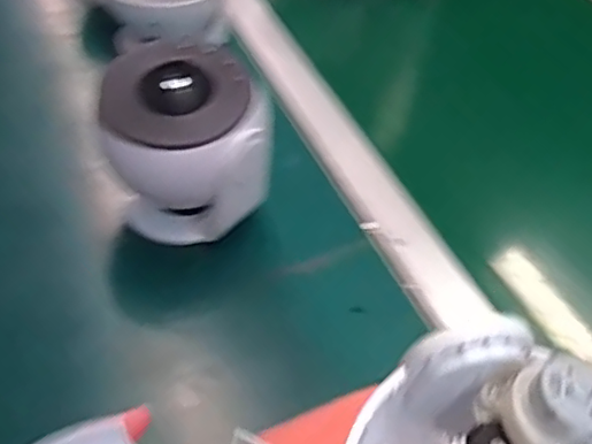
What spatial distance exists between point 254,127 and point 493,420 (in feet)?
0.83

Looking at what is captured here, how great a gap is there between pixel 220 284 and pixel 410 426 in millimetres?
251

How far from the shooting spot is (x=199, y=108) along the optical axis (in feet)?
1.40

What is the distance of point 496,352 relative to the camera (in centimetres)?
22.0

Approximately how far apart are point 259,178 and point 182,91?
83mm

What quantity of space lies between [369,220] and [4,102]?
1.094 feet

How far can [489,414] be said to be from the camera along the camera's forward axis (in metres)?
0.23

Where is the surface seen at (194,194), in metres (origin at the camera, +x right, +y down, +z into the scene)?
(-0.067, -0.018, 0.443)

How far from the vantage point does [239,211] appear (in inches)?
18.85

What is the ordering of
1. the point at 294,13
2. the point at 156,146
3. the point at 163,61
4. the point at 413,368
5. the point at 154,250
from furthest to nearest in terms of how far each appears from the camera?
the point at 294,13 → the point at 154,250 → the point at 163,61 → the point at 156,146 → the point at 413,368

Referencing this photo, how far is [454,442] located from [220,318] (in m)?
0.27

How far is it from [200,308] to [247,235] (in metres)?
0.06

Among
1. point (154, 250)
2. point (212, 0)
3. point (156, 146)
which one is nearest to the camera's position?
point (156, 146)

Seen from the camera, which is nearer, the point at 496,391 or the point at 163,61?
the point at 496,391

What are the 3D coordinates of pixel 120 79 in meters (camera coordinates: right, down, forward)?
(-0.117, -0.094, 0.438)

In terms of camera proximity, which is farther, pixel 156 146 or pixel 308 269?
pixel 308 269

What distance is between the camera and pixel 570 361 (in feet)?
0.70

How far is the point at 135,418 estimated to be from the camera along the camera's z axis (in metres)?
0.28

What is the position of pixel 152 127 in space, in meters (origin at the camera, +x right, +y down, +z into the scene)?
(-0.090, -0.060, 0.417)

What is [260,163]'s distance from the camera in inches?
17.91

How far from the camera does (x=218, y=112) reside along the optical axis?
426 millimetres

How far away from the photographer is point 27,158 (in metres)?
0.54
